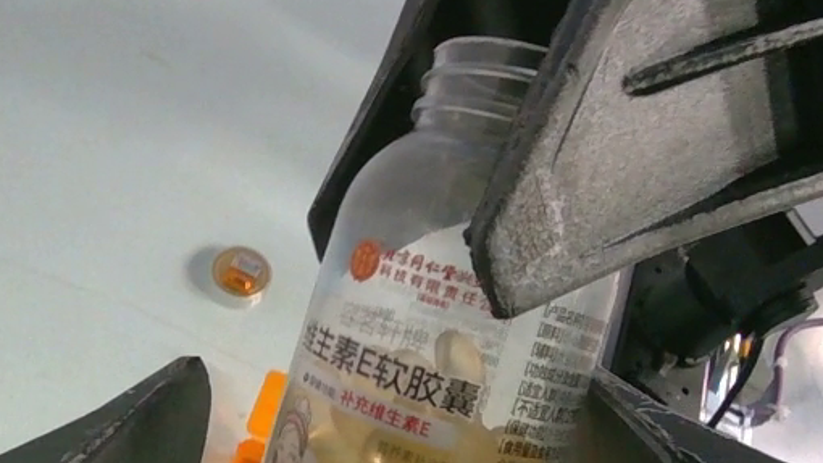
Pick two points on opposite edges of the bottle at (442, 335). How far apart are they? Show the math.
Real size ≈ 4.9 cm
Edges: (313, 293), (588, 383)
Size in the image = √((588 - 313)² + (383 - 293)²) = 289 px
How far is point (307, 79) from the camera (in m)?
0.58
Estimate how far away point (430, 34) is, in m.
0.14
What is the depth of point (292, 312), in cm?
45.0
